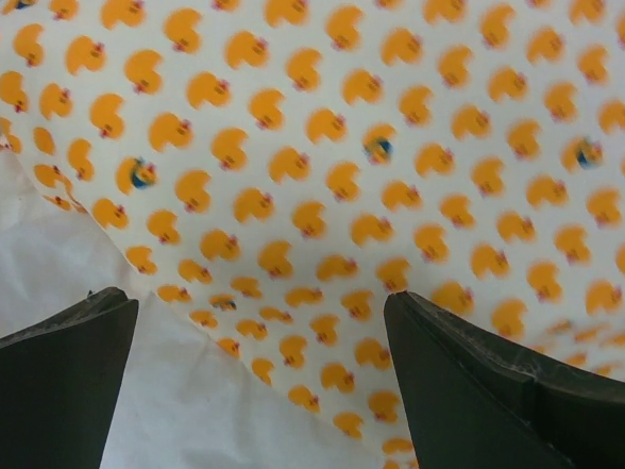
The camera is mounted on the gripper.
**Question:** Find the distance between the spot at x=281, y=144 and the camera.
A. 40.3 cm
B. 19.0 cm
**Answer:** B

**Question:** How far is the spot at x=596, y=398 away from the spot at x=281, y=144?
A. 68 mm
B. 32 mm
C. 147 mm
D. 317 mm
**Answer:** C

